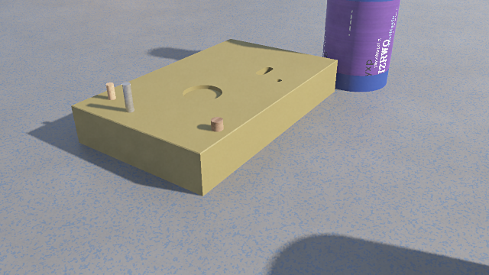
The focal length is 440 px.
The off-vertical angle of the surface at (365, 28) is 0 deg.
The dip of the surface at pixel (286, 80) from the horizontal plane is 0 deg.
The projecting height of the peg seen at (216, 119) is 0.6cm.
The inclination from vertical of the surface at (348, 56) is 0 deg.
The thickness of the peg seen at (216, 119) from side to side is 0.7cm.
